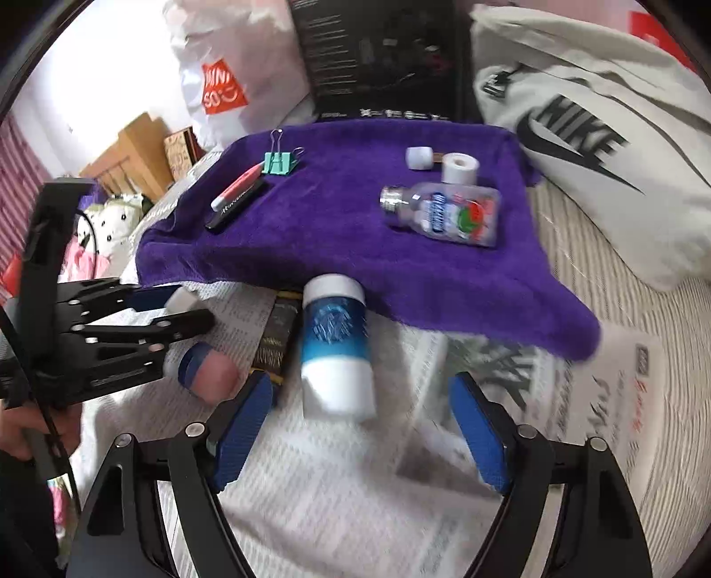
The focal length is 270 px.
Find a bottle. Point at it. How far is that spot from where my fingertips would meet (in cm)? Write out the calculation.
Where the fingertips would meet: at (363, 378), depth ≈ 12.9 cm
Bottle: at (336, 343), depth ≈ 12.8 cm
Forward = object depth − fingertip depth = 12.8 − 12.9 = -0.1 cm
Right of the fingertips ≈ -1.3 cm
Down from the fingertips ≈ -1.8 cm
Total distance = √(forward² + right² + down²) = √((-0.1)² + (-1.3)² + (-1.8)²) = 2.2 cm
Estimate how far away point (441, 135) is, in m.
0.24
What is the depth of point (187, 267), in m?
0.20
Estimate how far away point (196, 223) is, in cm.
25.0
